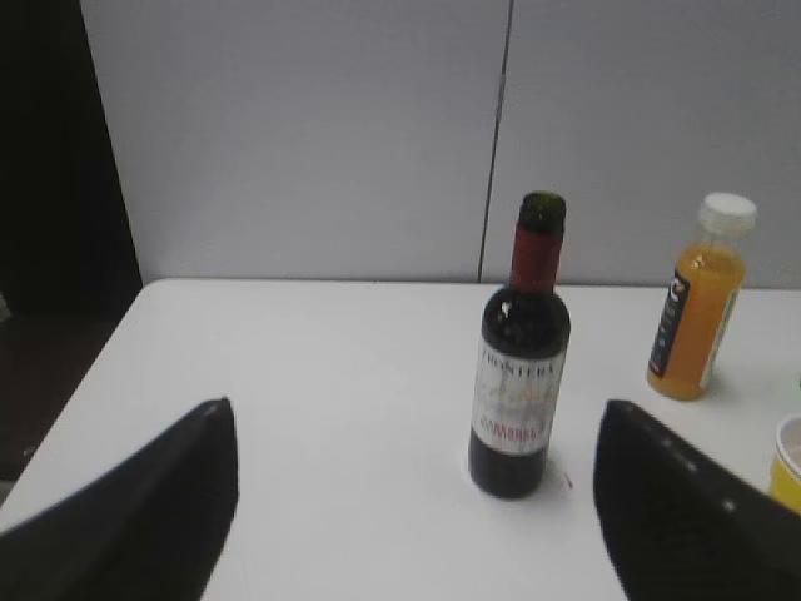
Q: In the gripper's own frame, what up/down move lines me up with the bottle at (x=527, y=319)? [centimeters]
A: Go 9.2 cm down.
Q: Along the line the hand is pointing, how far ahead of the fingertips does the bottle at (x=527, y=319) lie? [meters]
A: Roughly 0.271 m.
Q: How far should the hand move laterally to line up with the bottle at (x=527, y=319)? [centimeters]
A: 7.8 cm right or so.
